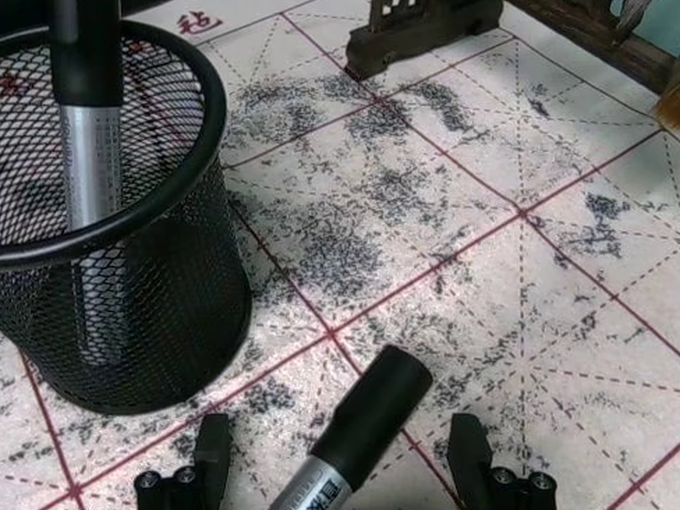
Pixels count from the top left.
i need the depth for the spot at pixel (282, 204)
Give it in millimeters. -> The camera is 246 mm from the spot at pixel (282, 204).
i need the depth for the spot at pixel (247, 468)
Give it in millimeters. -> The camera is 179 mm from the spot at pixel (247, 468).
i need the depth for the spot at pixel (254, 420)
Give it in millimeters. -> The camera is 189 mm from the spot at pixel (254, 420).
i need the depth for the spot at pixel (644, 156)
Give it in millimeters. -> The camera is 269 mm from the spot at pixel (644, 156).
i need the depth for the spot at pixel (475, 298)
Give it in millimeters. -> The camera is 219 mm from the spot at pixel (475, 298).
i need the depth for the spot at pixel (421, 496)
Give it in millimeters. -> The camera is 176 mm from the spot at pixel (421, 496).
